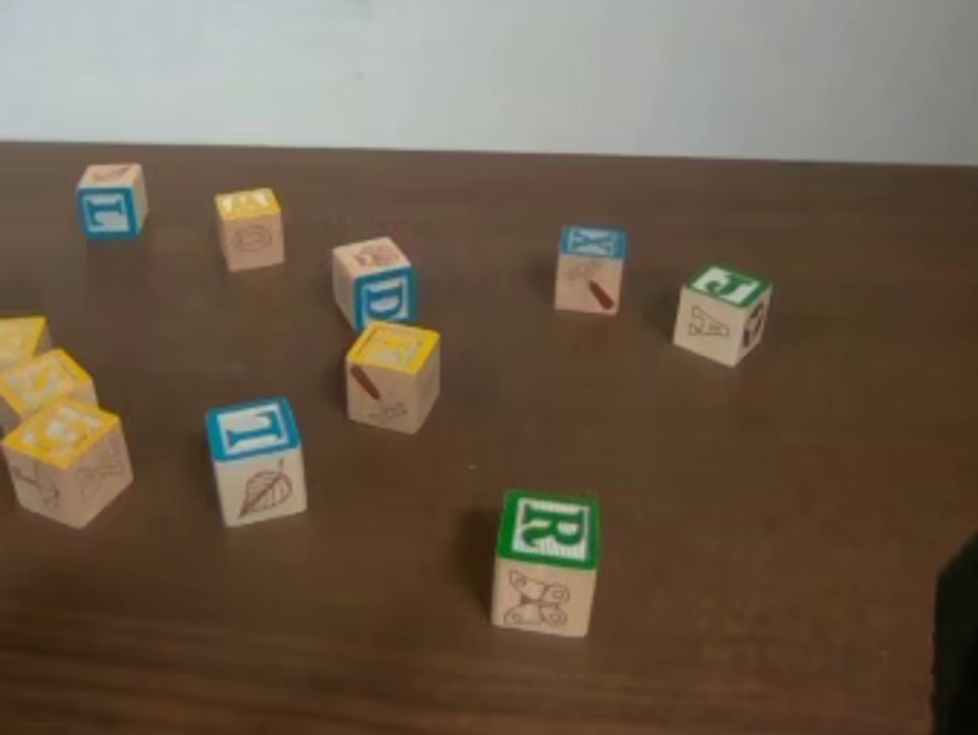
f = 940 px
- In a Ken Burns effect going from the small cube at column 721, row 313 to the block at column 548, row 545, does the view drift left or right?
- Left.
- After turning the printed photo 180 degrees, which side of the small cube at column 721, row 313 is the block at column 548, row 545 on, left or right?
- Right.
